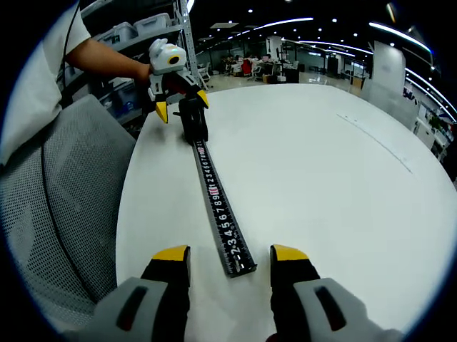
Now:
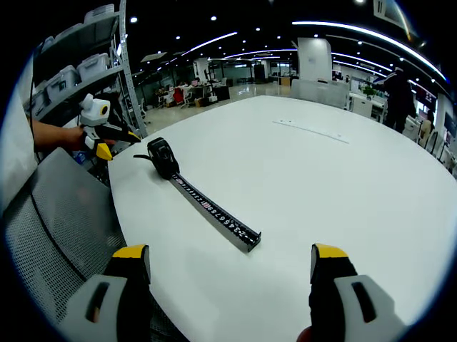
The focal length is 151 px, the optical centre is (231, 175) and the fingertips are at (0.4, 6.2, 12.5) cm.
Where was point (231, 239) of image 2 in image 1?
[221, 249]
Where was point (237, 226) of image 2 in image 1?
[234, 238]
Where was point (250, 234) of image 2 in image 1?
[244, 256]
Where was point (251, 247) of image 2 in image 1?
[236, 275]
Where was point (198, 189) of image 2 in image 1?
[215, 167]
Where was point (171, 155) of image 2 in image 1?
[201, 117]
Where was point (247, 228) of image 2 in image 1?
[245, 247]
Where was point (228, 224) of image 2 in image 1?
[226, 228]
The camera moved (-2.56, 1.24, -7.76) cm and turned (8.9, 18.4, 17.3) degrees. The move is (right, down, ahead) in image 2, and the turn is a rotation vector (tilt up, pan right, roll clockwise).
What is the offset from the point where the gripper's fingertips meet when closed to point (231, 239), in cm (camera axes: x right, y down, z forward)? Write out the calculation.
Same point in image 1: (221, 249)
Lens distortion: small
With the camera's turn undone = (221, 249) rotated by (-8.9, -18.4, -17.3) degrees = (198, 293)
Disparity in y = 293 - 239 = 54 px
Pixels from centre = 293 - 175 = 118 px
Depth = (focal length * move down - pixels from centre * move ahead) / disparity = (151 * 1.24 - 118 * (-7.76)) / 54 = (187.24 - (-915.68)) / 54 = 1102.92 / 54 = 20.4 cm
Right of the camera ≈ 0.0 cm
Down from the camera ≈ 9.1 cm
Offset = (right, down, depth) - fingertips = (0.0, 9.1, 20.4) - (0.4, 6.2, 12.5) = (-0.4, 2.9, 7.9) cm
Would the fingertips close on that exact spot? no
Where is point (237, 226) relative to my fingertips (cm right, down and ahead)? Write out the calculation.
Same point in image 1: (234, 238)
Lens distortion: small
With the camera's turn undone = (234, 238) rotated by (-8.9, -18.4, -17.3) degrees = (208, 273)
Disparity in y = 273 - 226 = 47 px
Pixels from centre = 273 - 175 = 98 px
Depth = (focal length * move down - pixels from centre * move ahead) / disparity = (151 * 1.24 - 98 * (-7.76)) / 47 = (187.24 - (-760.48)) / 47 = 947.72 / 47 = 20.2 cm
Right of the camera ≈ 0.8 cm
Down from the camera ≈ 7.1 cm
Offset = (right, down, depth) - fingertips = (0.8, 7.1, 20.2) - (0.4, 6.2, 12.5) = (0.4, 0.9, 7.7) cm
Would the fingertips close on that exact spot? no
